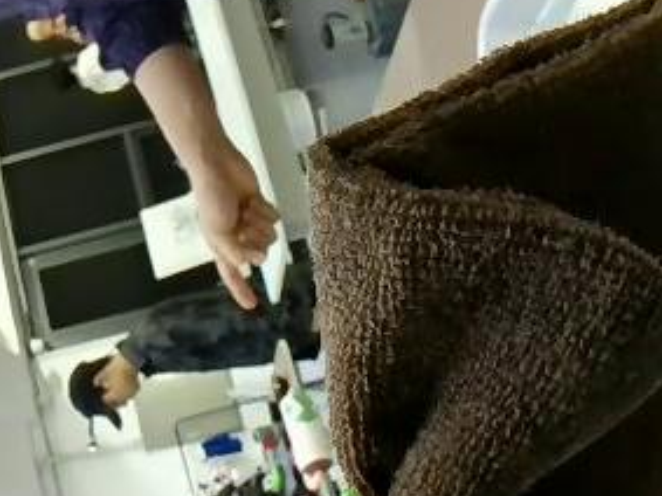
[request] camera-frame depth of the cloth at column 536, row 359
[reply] 10.8 centimetres
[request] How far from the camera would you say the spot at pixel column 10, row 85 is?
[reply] 602.8 centimetres
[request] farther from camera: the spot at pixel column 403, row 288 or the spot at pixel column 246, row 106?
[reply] the spot at pixel column 246, row 106
